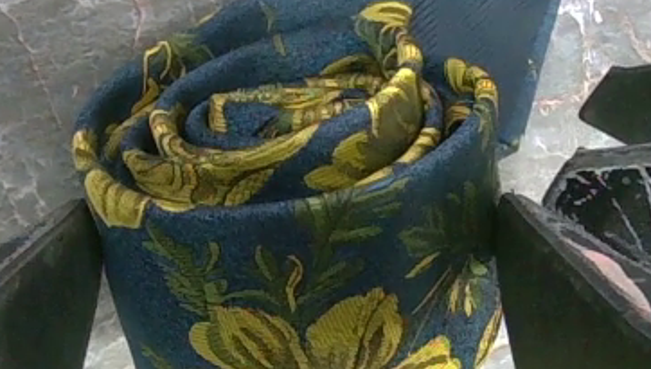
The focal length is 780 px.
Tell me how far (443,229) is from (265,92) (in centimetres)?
4.2

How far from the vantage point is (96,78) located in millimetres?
171

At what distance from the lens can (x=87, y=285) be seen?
0.449 feet

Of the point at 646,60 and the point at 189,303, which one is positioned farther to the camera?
the point at 646,60

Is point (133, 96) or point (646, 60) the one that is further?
point (646, 60)

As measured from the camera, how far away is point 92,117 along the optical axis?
0.149 meters

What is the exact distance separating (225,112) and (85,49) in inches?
1.88

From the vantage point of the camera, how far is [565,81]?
0.233 m

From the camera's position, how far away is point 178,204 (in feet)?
0.407

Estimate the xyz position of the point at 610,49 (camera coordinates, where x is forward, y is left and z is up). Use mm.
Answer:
(240, -88, 42)

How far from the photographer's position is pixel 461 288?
0.139 meters

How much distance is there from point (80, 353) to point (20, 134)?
0.183 feet

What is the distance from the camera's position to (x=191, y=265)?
0.405 feet

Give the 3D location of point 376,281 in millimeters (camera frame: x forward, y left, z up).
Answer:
(127, -8, -15)

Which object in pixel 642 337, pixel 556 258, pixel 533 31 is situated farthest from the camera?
pixel 533 31

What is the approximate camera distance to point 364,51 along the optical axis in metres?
0.157

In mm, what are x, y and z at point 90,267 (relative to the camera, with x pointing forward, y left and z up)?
(138, 42, -14)

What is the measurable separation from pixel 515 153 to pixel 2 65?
0.459ft

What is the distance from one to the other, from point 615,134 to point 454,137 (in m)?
0.061

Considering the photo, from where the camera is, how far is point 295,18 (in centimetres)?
16.9

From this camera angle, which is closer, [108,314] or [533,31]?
[108,314]

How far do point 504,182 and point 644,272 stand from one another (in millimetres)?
121

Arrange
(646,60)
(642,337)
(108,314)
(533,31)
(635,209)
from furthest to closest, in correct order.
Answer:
(646,60) > (533,31) > (108,314) > (635,209) > (642,337)
